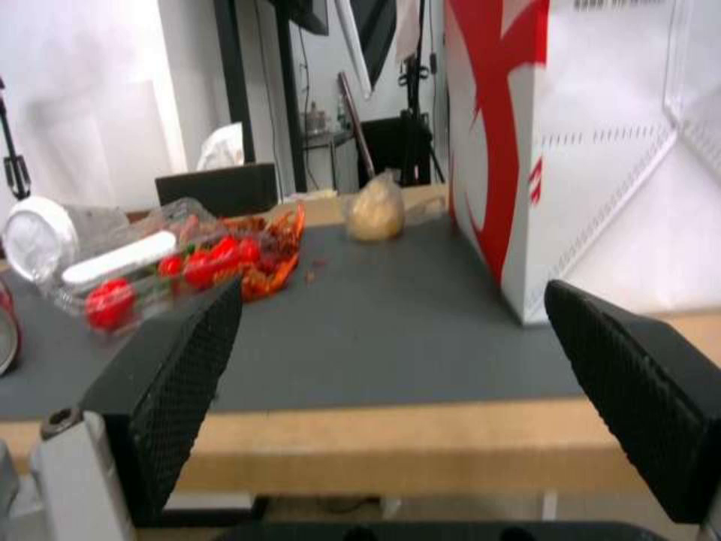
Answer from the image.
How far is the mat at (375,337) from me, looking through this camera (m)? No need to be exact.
About 0.27 m
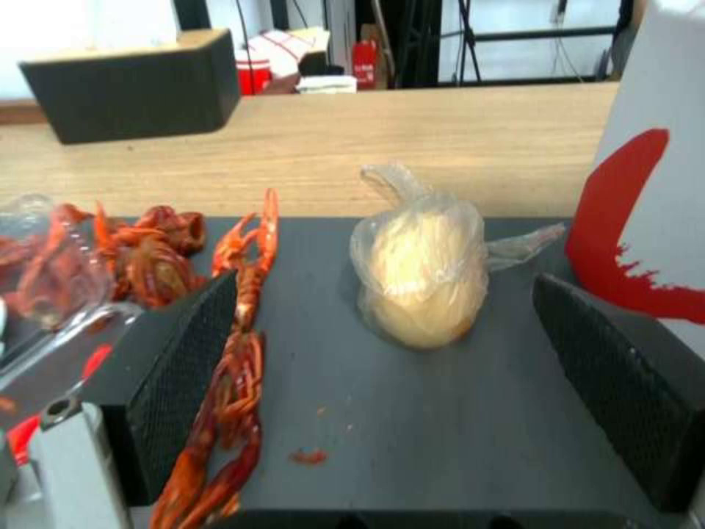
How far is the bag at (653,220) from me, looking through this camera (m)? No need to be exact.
About 0.16 m
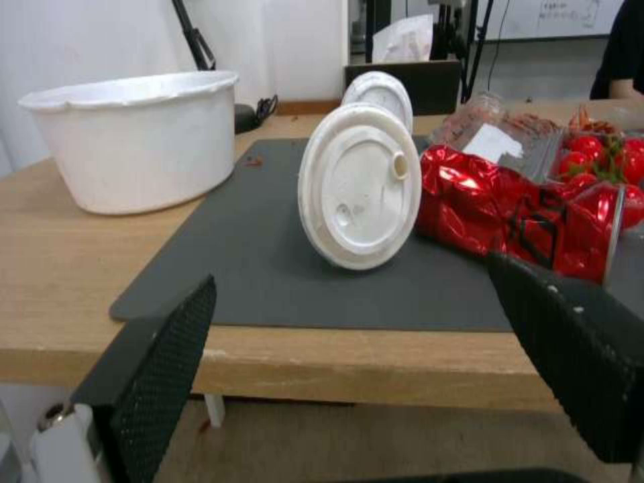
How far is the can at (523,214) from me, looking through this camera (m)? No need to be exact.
About 0.22 m
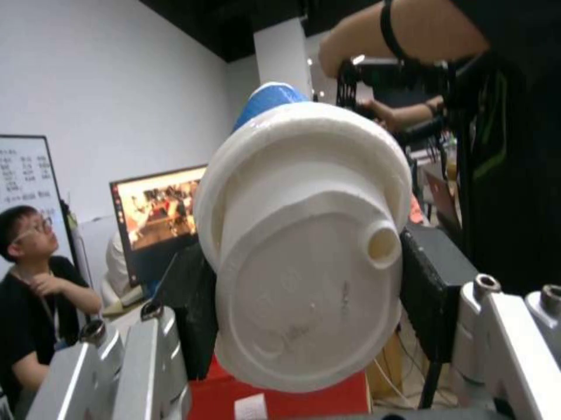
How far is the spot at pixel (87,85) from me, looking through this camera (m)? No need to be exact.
About 2.76 m
